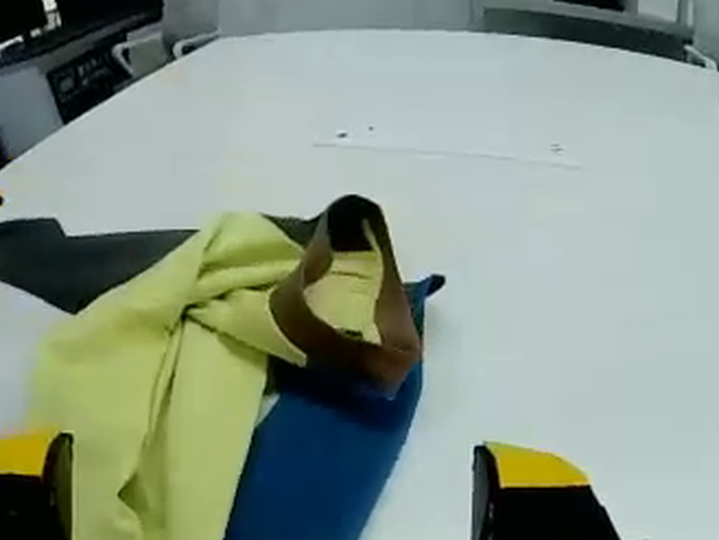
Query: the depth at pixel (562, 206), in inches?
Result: about 14.3 in
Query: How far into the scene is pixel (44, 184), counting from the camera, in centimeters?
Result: about 44.8 cm
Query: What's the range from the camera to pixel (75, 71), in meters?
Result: about 1.728 m
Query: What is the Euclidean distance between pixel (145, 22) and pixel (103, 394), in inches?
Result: about 99.7 in
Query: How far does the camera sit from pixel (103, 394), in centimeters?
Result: about 21.2 cm
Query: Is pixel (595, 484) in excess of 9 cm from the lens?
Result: yes
